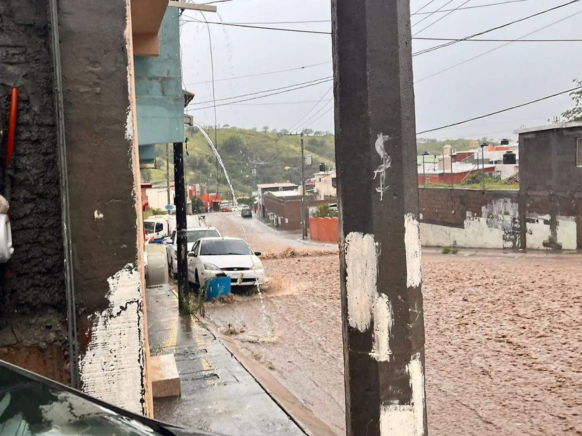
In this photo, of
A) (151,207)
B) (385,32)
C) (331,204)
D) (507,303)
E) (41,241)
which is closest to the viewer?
(385,32)

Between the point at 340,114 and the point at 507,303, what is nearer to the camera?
the point at 340,114

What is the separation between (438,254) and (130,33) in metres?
25.2

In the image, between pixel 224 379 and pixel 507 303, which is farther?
pixel 507 303

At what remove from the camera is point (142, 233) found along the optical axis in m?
4.49

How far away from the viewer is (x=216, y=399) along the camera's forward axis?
6435 millimetres

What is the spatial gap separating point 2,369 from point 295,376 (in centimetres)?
681

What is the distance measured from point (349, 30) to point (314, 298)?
42.5 ft

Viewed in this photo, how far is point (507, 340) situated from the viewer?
33.0 ft

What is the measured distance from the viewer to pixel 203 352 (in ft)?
28.9

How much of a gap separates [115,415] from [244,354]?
767cm

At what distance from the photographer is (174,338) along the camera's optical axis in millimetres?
9890

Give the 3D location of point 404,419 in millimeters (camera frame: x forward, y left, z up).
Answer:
(3236, -598, -1073)

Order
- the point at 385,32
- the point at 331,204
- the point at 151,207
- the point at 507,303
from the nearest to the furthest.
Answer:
1. the point at 385,32
2. the point at 507,303
3. the point at 331,204
4. the point at 151,207

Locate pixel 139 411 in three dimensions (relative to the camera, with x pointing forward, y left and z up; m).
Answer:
(4.10, 1.04, -1.33)

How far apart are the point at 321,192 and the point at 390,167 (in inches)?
2567

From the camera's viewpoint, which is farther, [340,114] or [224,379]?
[224,379]

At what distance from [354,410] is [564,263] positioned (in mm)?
19602

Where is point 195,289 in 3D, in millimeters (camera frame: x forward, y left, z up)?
(16676, 2665, -1994)

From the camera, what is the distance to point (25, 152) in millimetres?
4072

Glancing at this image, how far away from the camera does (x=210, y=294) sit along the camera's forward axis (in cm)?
1533

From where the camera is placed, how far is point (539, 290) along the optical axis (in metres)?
14.6

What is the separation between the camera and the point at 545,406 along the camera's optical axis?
23.0ft
